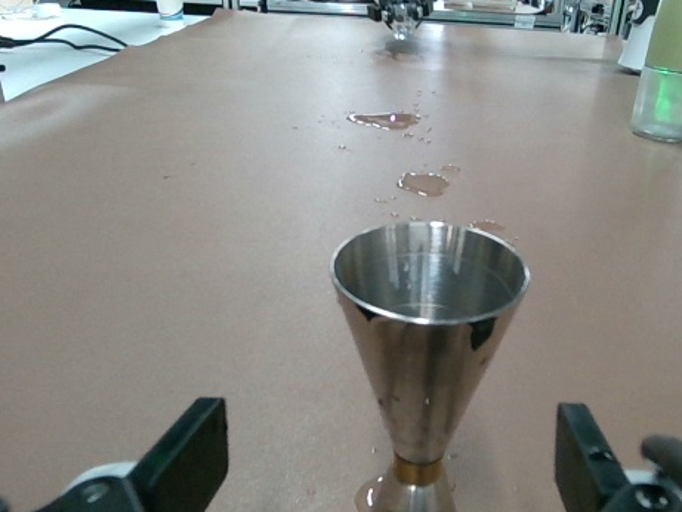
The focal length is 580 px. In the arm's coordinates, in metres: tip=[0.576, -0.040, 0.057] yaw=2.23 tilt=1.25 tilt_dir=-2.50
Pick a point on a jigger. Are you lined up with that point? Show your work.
Jigger: pixel (426, 372)
Going straight down, the gripper lands at: (390, 464)
Offset right in the image ≈ 0.009 m
Offset up in the image ≈ -0.023 m (as if seen from straight overhead; perspective puts the point's pixel above the landing spot)
Image right, in the arm's axes = (cos(yaw), sin(yaw)) = (cos(2.23), sin(2.23)) = (-0.612, 0.790)
Image up, in the arm's axes = (-sin(yaw), cos(yaw)) = (-0.790, -0.612)
Move = offset right × image right + offset up × image up = 0.009 × (-0.612, 0.790) + (-0.023) × (-0.790, -0.612) = (0.013, 0.021) m
New position = tip + move = (0.576, -0.040) + (0.013, 0.021) = (0.589, -0.019) m
Distance to move = √(0.013² + 0.021²) = 0.025 m
Lined up (within 0.02 m)? 0.025 ≥ 0.02, so no
